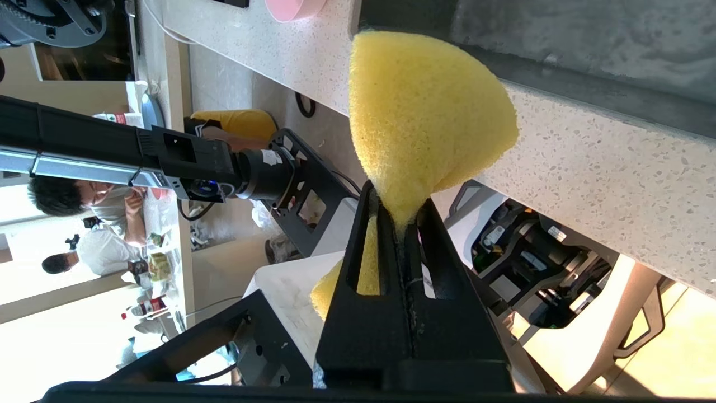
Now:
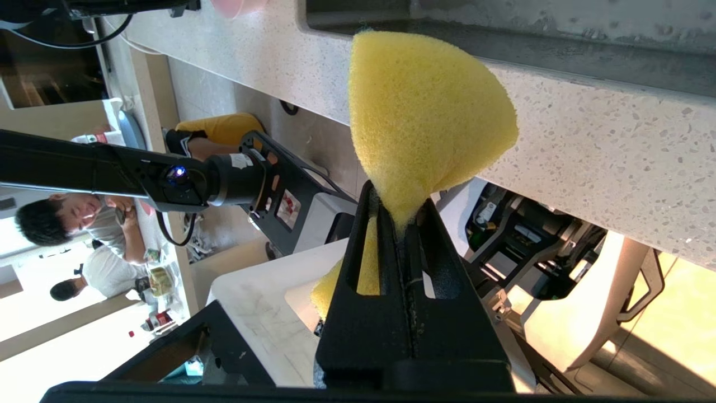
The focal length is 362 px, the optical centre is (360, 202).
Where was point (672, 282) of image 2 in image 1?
[671, 324]
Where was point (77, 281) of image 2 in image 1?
[70, 256]
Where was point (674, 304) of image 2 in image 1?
[671, 346]
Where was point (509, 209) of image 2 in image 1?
[517, 234]
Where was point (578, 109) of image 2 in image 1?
[627, 148]
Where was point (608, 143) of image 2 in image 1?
[654, 182]
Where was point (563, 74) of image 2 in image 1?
[615, 114]
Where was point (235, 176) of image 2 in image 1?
[264, 172]
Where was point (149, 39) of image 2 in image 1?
[187, 28]
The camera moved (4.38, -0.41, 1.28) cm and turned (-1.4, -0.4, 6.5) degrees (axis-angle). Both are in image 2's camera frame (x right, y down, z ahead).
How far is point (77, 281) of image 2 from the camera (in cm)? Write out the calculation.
Match in image 1: (70, 256)
Lens distortion: small
With the camera's turn undone = (70, 256) rotated by (1.4, 0.4, -6.5) degrees = (83, 279)
Disparity in x = 83 - 77 = 6 px, too small to triangulate
Estimated depth: about 349.7 cm
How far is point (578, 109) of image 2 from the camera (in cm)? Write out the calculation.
Match in image 1: (627, 148)
Lens distortion: small
With the camera's turn undone = (627, 148) rotated by (1.4, 0.4, -6.5) degrees = (624, 108)
Disparity in x = 624 - 578 = 46 px
Pixels from centre = 624 - 360 = 264 px
Depth = (focal length * move right - pixels from centre * move ahead) / disparity = (362 * 4.38 - 264 * 1.28) / 46 = (1585.56 - 337.92) / 46 = 1247.64 / 46 = 27.1 cm
